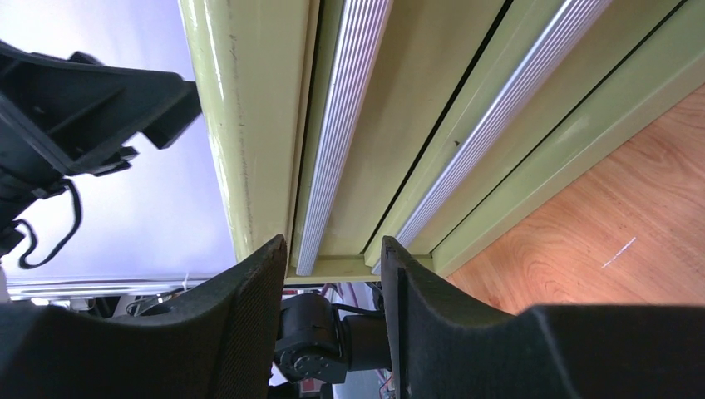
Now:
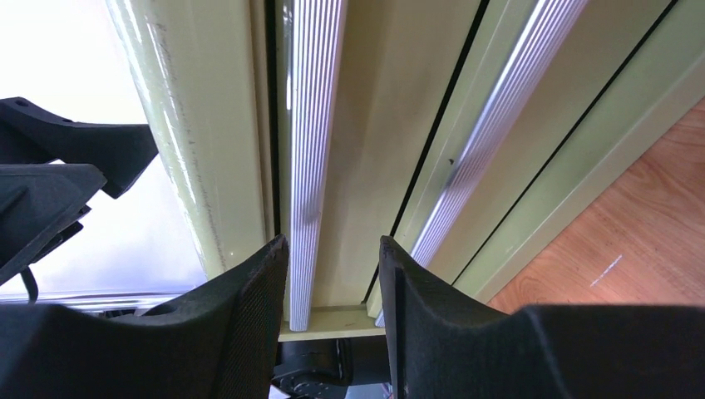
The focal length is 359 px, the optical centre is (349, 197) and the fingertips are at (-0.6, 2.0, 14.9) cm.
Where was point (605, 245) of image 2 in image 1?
[619, 228]
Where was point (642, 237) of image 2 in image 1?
[657, 219]
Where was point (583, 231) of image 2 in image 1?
[594, 214]
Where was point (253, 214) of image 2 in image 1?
[284, 177]
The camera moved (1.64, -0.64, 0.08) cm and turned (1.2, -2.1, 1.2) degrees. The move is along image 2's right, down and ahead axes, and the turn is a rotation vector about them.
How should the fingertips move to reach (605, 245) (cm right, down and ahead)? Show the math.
In image 1: (619, 228)
Lens distortion: small
Without the rotation = (619, 228) rotated by (-1.2, 2.1, -1.2) degrees = (641, 231)
Disparity in x = 641 − 605 = 36 px
Pixels from centre = 641 − 349 = 292 px
Depth = (focal length × move right − pixels from centre × move ahead) ÷ disparity = (359 × 1.64 − 292 × 0.08) ÷ 36 = (588.76 − 23.36) ÷ 36 = 565.4 ÷ 36 = 15.7 cm
Right of the camera ≈ 11.4 cm
Down from the camera ≈ 2.1 cm
Offset = (right, down, depth) − fingertips = (11.4, 2.1, 15.7) − (-0.6, 2.0, 14.9) = (12.0, 0.1, 0.8) cm
Would the fingertips close on that exact spot? no
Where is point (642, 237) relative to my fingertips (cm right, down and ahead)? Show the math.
In image 1: (657, 219)
Lens distortion: small
Without the rotation = (657, 219) rotated by (-1.2, 2.1, -1.2) degrees = (682, 221)
Disparity in x = 682 − 642 = 40 px
Pixels from centre = 682 − 349 = 333 px
Depth = (focal length × move right − pixels from centre × move ahead) ÷ disparity = (359 × 1.64 − 333 × 0.08) ÷ 40 = (588.76 − 26.64) ÷ 40 = 562.12 ÷ 40 = 14.1 cm
Right of the camera ≈ 11.7 cm
Down from the camera ≈ 1.6 cm
Offset = (right, down, depth) − fingertips = (11.7, 1.6, 14.1) − (-0.6, 2.0, 14.9) = (12.3, -0.4, -0.8) cm
Would the fingertips close on that exact spot? no
